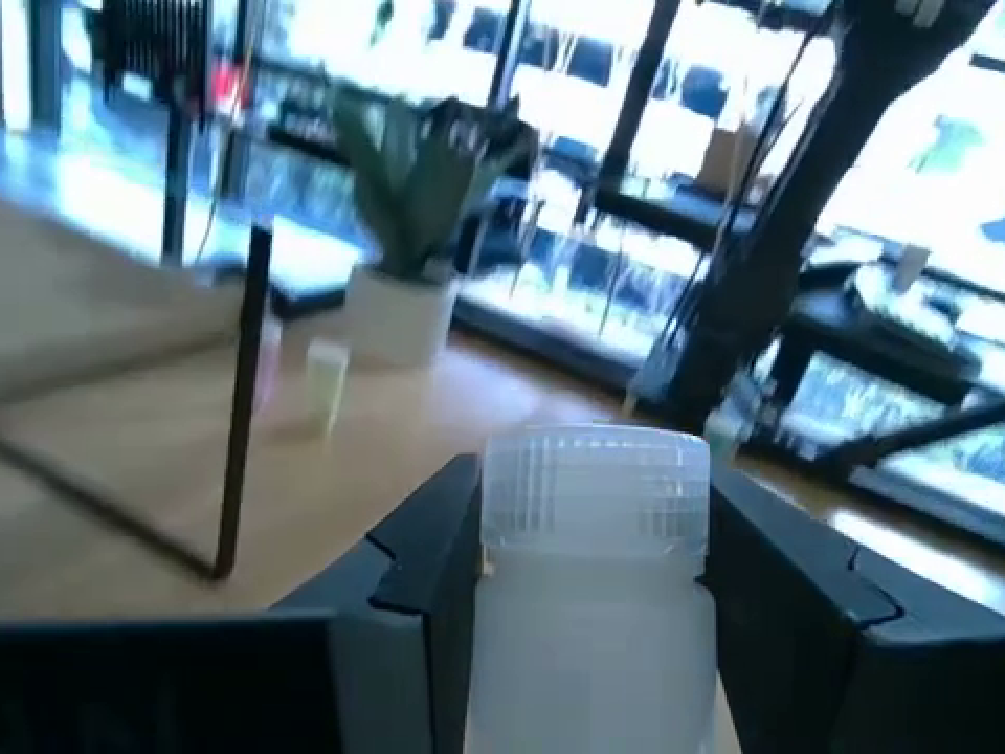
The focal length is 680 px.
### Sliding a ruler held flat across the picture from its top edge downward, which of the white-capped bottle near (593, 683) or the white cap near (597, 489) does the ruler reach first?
the white cap

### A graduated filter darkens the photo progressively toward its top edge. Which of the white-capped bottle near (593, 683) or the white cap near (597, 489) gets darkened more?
the white cap

